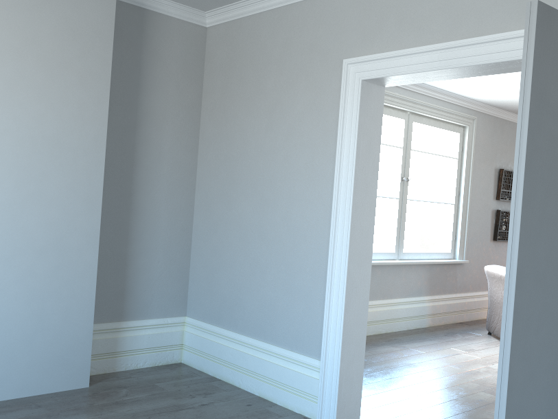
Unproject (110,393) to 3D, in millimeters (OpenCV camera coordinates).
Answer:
(-1083, 1187, 3935)

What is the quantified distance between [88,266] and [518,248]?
9.26 ft

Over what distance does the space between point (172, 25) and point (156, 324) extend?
2275mm

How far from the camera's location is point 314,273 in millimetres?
3829

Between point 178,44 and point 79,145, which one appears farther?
point 178,44

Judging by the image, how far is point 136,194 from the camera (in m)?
4.50

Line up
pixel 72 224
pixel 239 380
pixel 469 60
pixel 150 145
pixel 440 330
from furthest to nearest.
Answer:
pixel 440 330, pixel 150 145, pixel 239 380, pixel 72 224, pixel 469 60

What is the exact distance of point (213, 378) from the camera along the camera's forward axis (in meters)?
4.44

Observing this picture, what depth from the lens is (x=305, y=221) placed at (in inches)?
154

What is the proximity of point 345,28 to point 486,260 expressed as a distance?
5.14 meters

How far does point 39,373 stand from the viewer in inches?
150

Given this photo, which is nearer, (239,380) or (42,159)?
(42,159)

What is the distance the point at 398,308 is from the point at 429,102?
235 centimetres

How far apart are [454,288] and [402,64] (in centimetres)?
470

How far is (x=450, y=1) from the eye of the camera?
319 centimetres

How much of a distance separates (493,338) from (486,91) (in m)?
2.75

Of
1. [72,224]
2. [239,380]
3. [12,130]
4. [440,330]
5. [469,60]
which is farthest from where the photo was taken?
[440,330]

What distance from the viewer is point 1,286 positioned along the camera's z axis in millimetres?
3639

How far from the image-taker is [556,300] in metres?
2.26

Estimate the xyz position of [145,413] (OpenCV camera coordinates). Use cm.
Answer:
(-79, 121, 362)

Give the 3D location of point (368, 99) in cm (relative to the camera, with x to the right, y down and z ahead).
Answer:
(54, -66, 366)

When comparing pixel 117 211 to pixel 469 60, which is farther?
pixel 117 211

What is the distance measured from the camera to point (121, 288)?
4.46 metres
